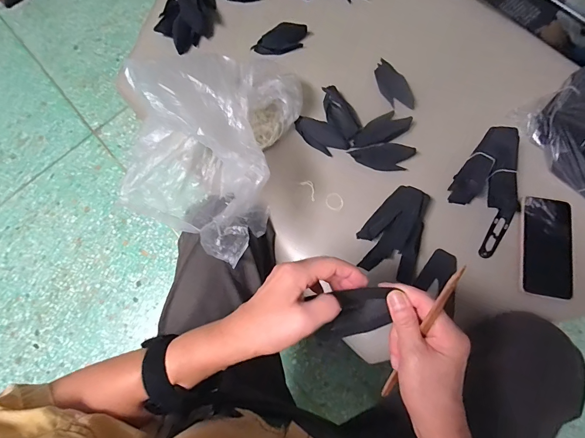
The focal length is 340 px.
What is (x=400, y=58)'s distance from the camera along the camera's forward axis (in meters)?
0.656

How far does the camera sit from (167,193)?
53.6 centimetres

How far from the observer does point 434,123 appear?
0.608m

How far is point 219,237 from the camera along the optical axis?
18.16 inches

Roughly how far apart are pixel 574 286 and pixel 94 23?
1555mm

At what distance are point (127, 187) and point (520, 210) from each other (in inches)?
24.85

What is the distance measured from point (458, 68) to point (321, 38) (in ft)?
0.877

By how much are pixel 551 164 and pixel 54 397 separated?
0.727m

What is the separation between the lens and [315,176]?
0.595 metres

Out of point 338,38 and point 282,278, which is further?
point 338,38

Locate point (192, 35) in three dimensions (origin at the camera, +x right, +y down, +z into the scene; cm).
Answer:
(-19.5, -35.8, 66.8)

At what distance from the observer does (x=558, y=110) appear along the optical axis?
520 mm

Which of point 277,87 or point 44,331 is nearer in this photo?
point 277,87

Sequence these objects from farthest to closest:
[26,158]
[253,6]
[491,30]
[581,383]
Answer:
[26,158]
[253,6]
[491,30]
[581,383]

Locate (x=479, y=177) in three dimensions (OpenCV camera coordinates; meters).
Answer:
(0.287, -0.064, 0.528)

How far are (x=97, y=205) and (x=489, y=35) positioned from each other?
105.0cm

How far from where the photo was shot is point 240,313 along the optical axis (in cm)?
30.7

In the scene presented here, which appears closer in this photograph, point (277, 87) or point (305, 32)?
point (277, 87)

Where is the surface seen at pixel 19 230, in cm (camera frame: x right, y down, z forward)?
(-79.4, 3.2, 100.1)

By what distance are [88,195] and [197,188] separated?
654 millimetres

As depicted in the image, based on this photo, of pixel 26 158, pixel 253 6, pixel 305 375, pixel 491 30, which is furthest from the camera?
pixel 26 158

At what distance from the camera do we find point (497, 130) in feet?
1.726

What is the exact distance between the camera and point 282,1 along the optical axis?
28.21 inches
